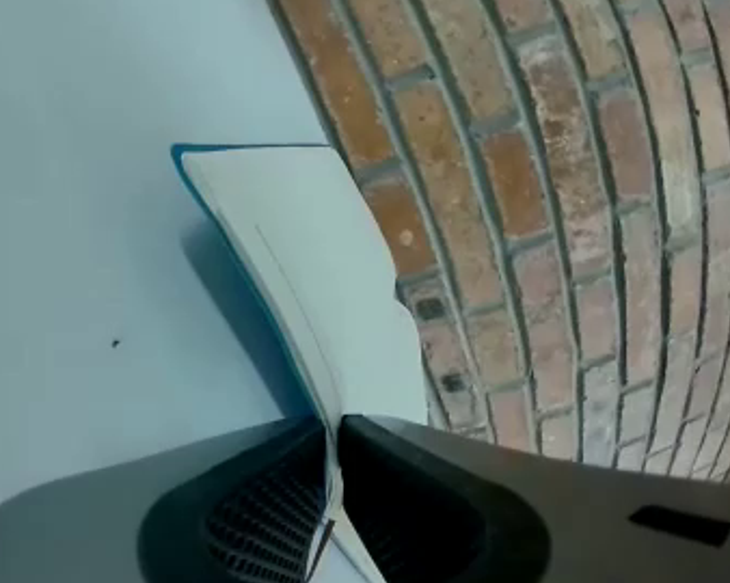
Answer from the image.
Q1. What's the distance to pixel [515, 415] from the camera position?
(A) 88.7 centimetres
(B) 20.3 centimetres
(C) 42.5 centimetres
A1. (C)

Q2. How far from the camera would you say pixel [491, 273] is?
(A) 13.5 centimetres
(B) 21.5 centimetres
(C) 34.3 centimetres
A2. (C)

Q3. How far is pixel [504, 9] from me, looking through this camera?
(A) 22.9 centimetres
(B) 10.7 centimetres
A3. (A)

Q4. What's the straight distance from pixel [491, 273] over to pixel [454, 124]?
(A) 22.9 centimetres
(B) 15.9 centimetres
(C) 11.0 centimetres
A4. (B)

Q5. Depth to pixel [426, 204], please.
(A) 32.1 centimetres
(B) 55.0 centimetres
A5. (A)

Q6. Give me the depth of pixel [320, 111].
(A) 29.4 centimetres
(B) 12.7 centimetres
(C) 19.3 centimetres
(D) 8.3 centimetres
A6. (A)

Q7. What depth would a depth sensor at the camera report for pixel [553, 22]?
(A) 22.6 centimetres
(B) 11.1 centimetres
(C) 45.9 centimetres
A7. (A)

